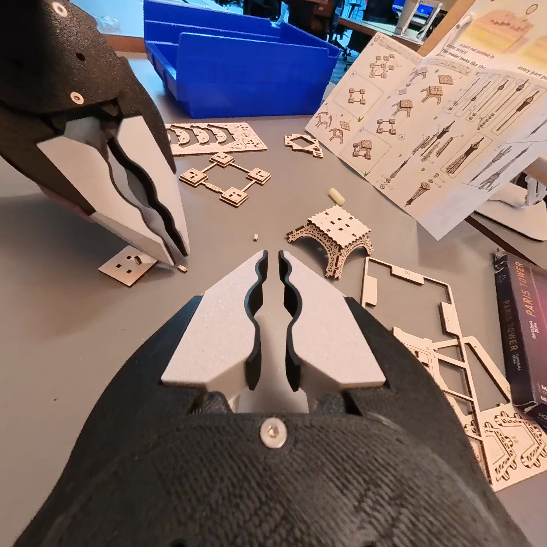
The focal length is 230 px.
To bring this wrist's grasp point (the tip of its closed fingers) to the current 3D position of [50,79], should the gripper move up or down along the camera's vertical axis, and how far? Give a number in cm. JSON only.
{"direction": "up", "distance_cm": 8.9}

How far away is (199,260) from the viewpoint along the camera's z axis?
211 mm

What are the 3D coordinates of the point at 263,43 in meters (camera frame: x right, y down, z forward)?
(-0.014, -0.335, 0.335)

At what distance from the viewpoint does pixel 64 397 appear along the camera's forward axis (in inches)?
5.34

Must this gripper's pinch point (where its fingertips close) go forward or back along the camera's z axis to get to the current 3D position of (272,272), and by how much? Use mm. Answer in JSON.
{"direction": "forward", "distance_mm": 63}

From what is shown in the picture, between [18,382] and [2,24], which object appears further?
[18,382]

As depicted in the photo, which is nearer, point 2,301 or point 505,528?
point 505,528

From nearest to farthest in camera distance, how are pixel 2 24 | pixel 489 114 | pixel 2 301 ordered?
1. pixel 2 24
2. pixel 2 301
3. pixel 489 114

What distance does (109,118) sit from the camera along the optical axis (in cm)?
14.8

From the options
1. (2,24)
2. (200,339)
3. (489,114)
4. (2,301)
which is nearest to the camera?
(200,339)

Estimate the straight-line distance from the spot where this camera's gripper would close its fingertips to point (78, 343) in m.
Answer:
0.14

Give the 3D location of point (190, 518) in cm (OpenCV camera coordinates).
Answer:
(-1.4, 4.1, 3.9)

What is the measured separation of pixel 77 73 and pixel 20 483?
0.714 feet

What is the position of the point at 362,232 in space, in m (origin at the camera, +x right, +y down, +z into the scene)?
(0.087, -0.040, 0.224)

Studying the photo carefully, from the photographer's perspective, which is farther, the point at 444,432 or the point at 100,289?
the point at 100,289

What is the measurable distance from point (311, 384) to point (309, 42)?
0.63m

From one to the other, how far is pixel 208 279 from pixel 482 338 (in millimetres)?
254

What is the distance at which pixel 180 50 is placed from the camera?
30.0 centimetres

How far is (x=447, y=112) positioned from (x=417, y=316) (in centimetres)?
26.6

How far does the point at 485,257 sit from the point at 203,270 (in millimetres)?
334

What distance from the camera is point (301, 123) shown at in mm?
439

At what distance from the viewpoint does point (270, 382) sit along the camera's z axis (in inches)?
6.26

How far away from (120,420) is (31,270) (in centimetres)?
20.0

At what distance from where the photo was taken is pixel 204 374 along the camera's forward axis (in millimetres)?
65

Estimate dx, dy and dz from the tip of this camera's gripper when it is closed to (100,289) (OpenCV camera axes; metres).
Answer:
(-0.135, 0.027, 0.026)

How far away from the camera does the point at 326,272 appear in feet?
0.74

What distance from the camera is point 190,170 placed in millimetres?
281
